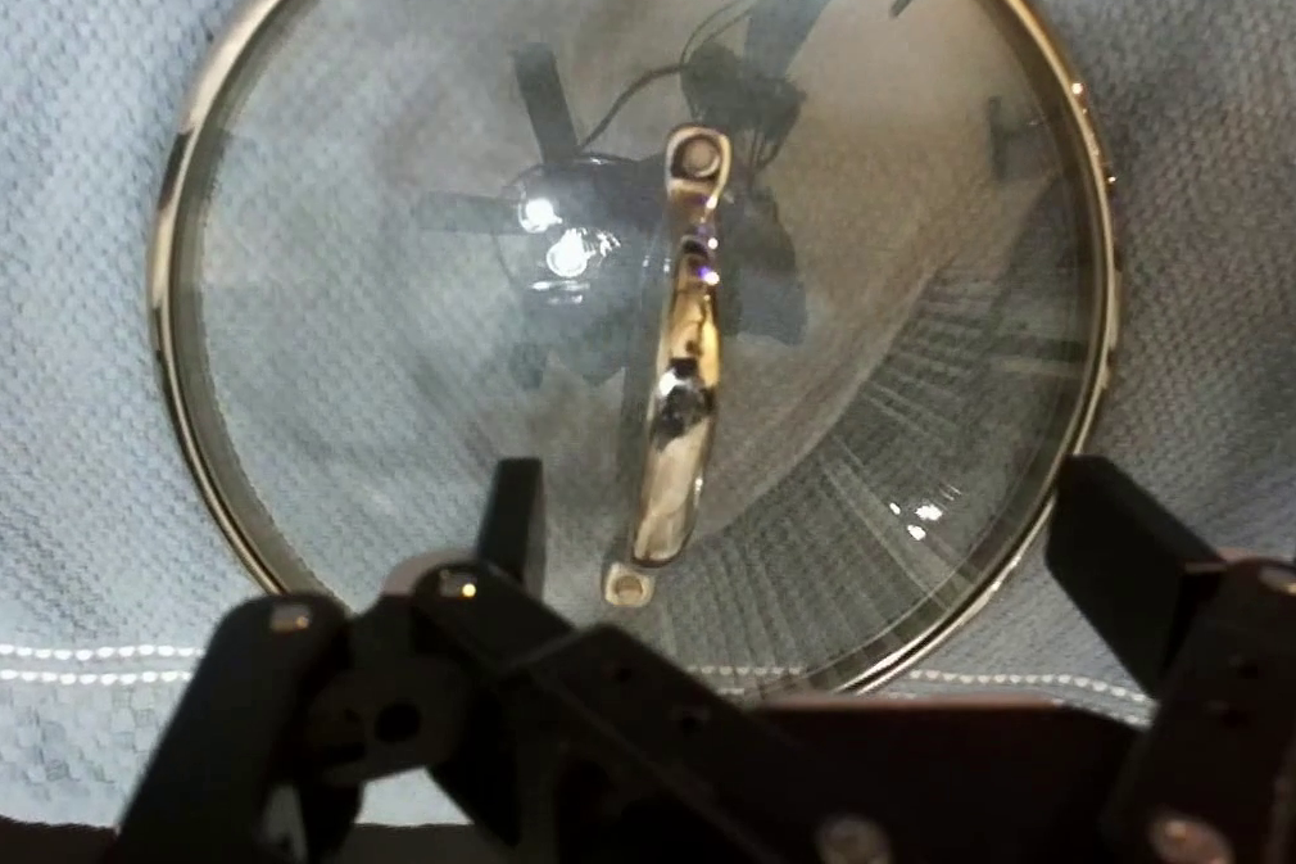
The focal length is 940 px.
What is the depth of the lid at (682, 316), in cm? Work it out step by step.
Actual size ~ 24.6 cm
Opposite edges: (155, 316), (1113, 316)
Size in the image = 1113 - 155 = 958 px
Depth = focal length * actual size / size in the image = 940 * 24.6 / 958 = 24.1 cm
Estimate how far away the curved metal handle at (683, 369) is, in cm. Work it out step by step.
Actual size ~ 9.6 cm
Opposite edges: (665, 563), (706, 127)
Size in the image = sqrt((706 - 665)**2 + (563 - 127)**2) = 438 px
Depth = focal length * actual size / size in the image = 940 * 9.6 / 438 = 20.6 cm
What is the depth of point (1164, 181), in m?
0.247
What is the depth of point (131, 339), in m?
0.245
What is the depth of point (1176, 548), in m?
0.127
